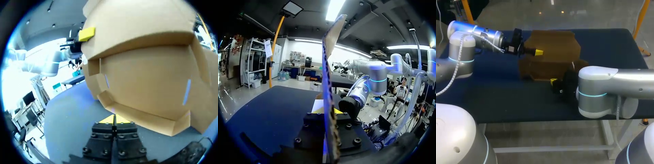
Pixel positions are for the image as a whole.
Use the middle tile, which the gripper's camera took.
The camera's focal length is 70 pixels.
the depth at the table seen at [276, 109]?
Approx. 30 centimetres
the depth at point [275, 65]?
Approx. 327 centimetres
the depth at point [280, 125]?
Approx. 21 centimetres
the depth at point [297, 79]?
Approx. 396 centimetres
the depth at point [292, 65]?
Approx. 399 centimetres
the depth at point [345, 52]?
Approx. 461 centimetres
